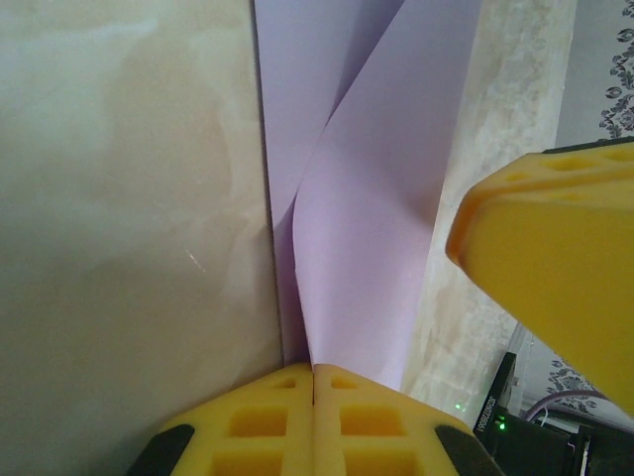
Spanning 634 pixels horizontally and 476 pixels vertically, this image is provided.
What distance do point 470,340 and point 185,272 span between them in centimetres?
23.8

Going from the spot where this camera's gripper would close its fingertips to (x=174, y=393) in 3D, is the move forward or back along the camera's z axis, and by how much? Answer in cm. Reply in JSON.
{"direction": "back", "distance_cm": 2.5}

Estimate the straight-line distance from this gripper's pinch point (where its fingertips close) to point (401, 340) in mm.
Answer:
56

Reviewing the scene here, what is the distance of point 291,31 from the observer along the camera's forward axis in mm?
76

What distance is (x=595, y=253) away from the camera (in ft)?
0.194

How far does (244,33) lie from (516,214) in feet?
0.184

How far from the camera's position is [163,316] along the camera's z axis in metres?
0.064

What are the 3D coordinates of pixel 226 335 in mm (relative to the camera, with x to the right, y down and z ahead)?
(-16, 18, 76)

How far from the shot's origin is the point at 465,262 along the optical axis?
0.073 m

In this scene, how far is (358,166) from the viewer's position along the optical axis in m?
0.098

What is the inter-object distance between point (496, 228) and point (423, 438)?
0.037m

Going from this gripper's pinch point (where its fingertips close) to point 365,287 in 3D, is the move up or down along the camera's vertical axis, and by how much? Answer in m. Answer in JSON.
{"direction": "up", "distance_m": 0.021}

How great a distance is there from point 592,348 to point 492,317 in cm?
27.4

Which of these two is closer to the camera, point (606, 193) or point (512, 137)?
point (606, 193)

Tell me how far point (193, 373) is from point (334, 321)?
0.041 metres

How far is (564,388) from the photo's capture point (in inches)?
24.55

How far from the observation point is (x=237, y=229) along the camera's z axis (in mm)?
74

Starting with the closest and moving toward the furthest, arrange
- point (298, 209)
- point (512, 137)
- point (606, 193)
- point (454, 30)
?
point (606, 193), point (298, 209), point (454, 30), point (512, 137)

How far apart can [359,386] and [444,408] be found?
18.6 centimetres

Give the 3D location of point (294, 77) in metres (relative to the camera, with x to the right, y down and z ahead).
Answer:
(-0.003, -0.033, 0.079)

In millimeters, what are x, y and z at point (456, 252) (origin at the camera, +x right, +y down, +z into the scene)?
(28, 2, 75)

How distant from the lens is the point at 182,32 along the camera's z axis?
0.058 metres

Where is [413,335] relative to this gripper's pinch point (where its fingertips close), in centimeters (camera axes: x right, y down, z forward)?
(4.3, 0.6, 7.1)

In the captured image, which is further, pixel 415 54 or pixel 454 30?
pixel 454 30

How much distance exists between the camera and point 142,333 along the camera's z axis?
2.42 inches

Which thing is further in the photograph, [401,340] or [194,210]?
[401,340]

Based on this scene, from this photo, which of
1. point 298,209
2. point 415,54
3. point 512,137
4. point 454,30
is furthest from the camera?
point 512,137
